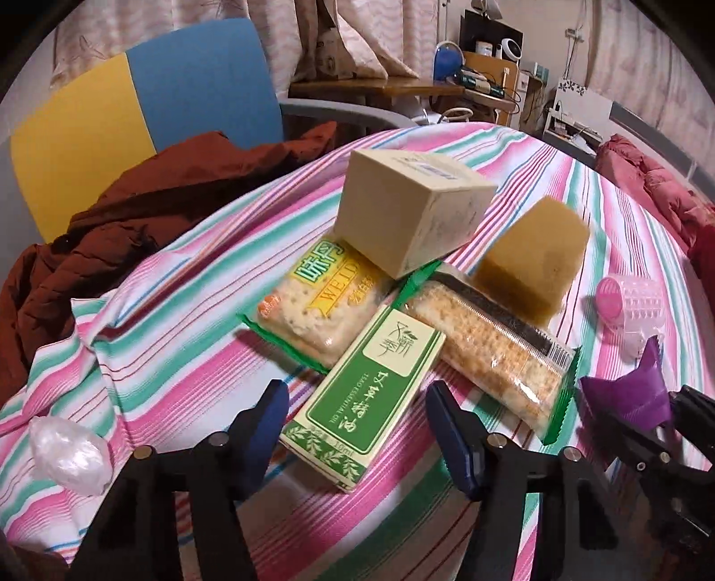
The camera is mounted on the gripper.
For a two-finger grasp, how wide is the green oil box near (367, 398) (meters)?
It's about 0.030 m across.

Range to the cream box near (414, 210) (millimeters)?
Approximately 111 mm.

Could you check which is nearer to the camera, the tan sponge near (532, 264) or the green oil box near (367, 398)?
The green oil box, by the look of it.

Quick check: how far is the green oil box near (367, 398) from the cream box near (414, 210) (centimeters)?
They're about 7.9 cm apart.

